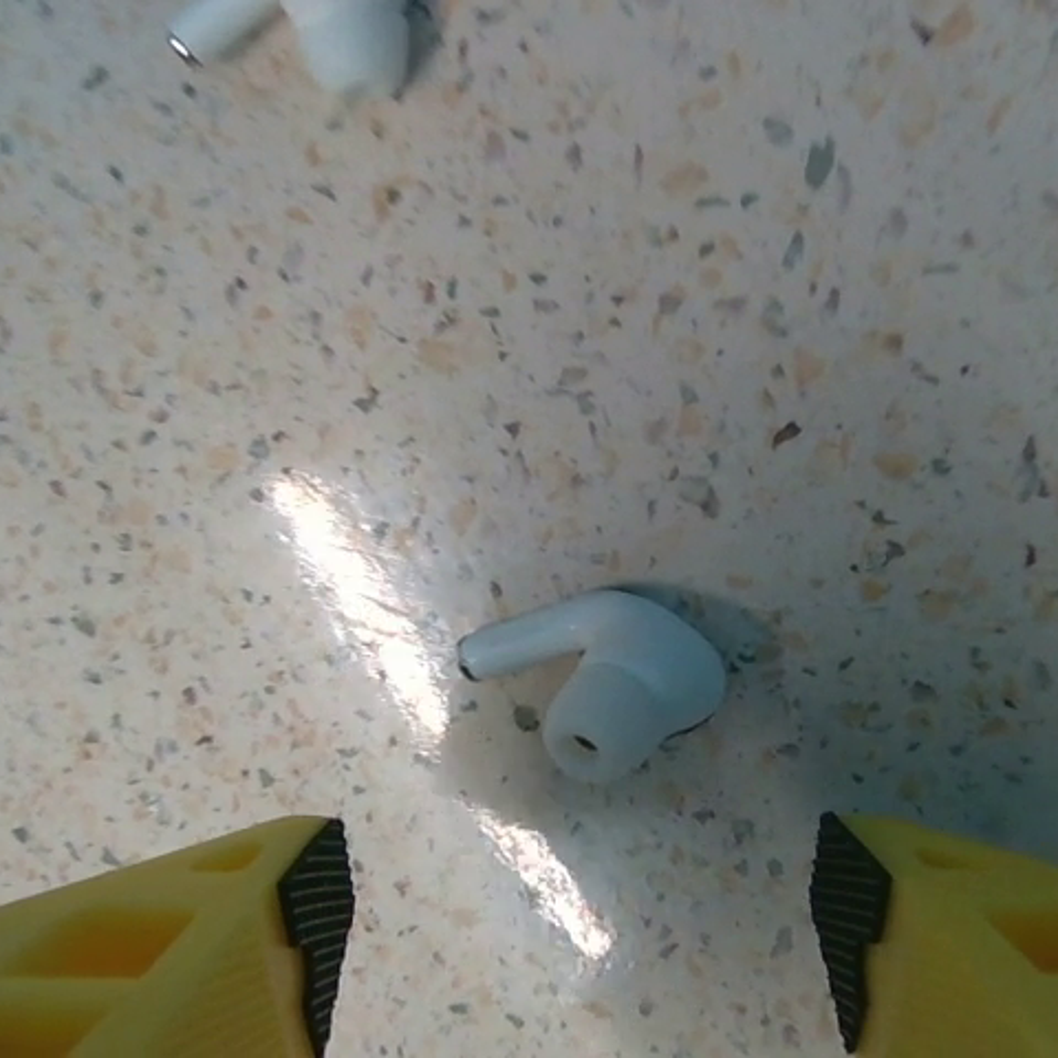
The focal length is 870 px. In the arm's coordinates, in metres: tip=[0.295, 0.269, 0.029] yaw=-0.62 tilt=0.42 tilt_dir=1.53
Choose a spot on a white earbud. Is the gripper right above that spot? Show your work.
White earbud: at (649, 682)
Where the gripper would land: (612, 794)
Gap right in the image ~ 0.005 m
Gap up in the image ~ 0.017 m
Image right, in the arm's axes = (cos(yaw), sin(yaw)) = (cos(-0.62), sin(-0.62)) = (0.814, -0.581)
Image up, in the arm's axes = (-sin(yaw), cos(yaw)) = (0.581, 0.814)
Move = gap right * image right + gap up * image up = 0.005 * (0.814, -0.581) + 0.017 * (0.581, 0.814) = (0.014, 0.011) m
Goal = tip + move = (0.295, 0.269) + (0.014, 0.011) = (0.309, 0.280) m
Distance to move = sqrt(0.014**2 + 0.011**2) = 0.018 m
Lined up (within 0.02 m)? 0.018 < 0.02, so yes
